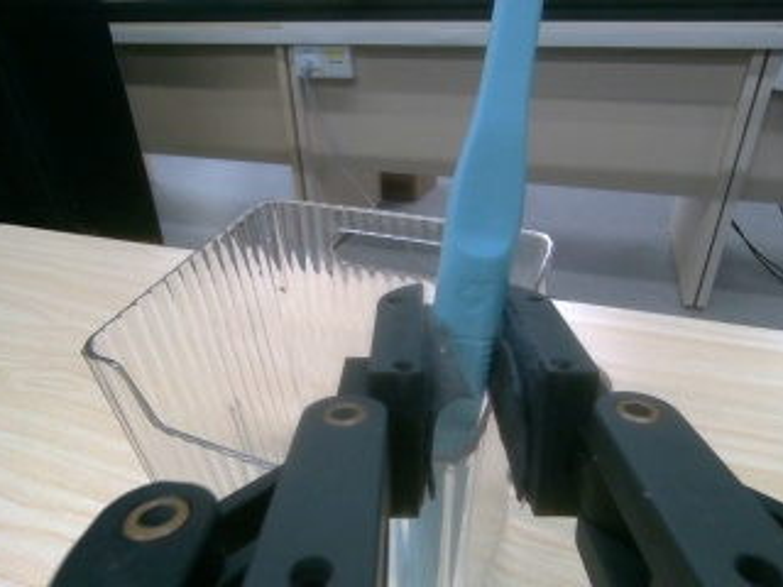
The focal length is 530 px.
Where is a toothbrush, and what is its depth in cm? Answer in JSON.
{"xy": [488, 189], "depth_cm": 8.3}
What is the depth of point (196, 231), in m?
2.021
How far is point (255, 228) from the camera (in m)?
0.194
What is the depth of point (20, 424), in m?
0.267
